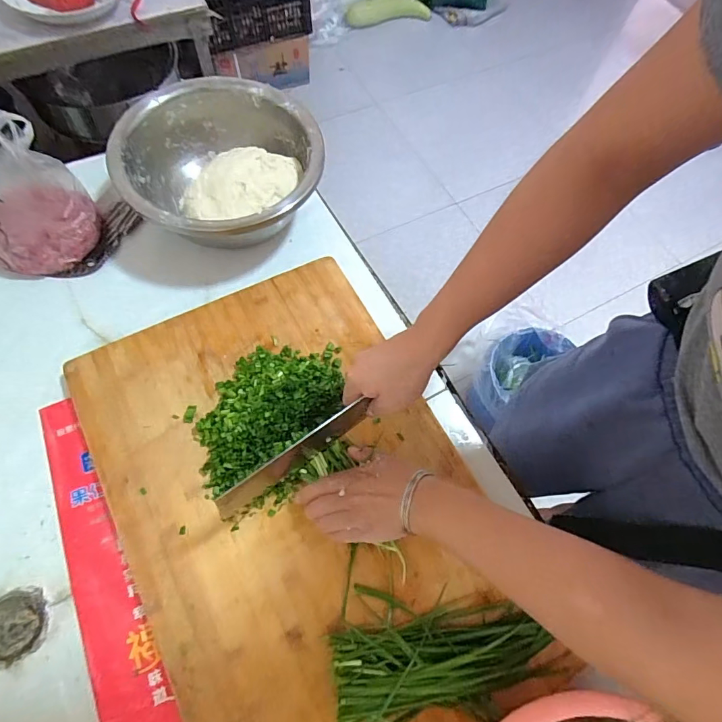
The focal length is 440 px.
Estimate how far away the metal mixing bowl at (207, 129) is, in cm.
61.2
